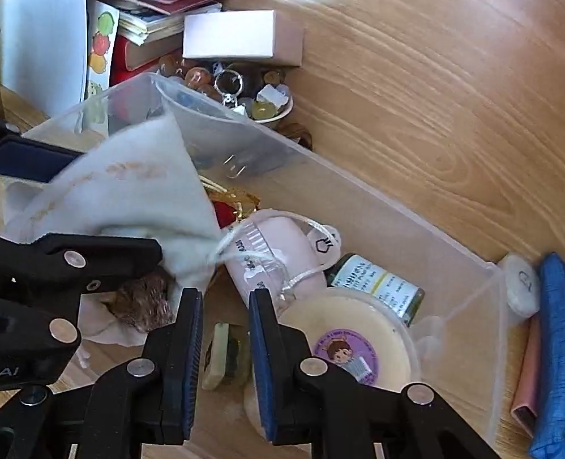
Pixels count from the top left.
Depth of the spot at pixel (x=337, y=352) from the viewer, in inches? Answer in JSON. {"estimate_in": 5.1}
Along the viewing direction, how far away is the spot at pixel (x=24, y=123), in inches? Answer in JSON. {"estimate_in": 9.2}
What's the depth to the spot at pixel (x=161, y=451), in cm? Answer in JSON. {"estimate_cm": 13.6}
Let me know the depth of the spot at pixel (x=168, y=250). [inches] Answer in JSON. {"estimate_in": 5.4}
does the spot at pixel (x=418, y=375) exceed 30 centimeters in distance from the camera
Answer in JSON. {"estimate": false}
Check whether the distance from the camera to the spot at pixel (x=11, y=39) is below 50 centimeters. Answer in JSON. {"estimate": true}
